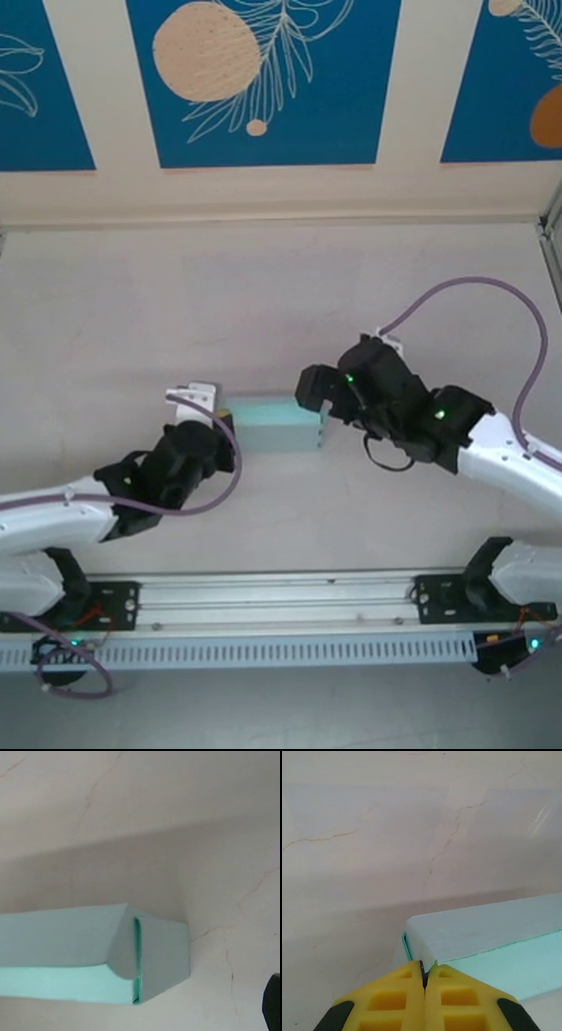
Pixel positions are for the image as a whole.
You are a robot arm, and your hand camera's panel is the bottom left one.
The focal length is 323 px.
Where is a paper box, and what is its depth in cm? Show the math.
Position in the image: (46, 946)
Endpoints: (46, 910), (46, 998)
Apparent size = 998 − 910 = 88 px
Actual size ≈ 4.6 cm
Distance from the camera = focal length × actual size / apparent size = 323 × 4.6 / 88 = 16.9 cm
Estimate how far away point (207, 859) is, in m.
0.246
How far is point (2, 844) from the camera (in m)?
0.350
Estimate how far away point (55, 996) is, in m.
0.160
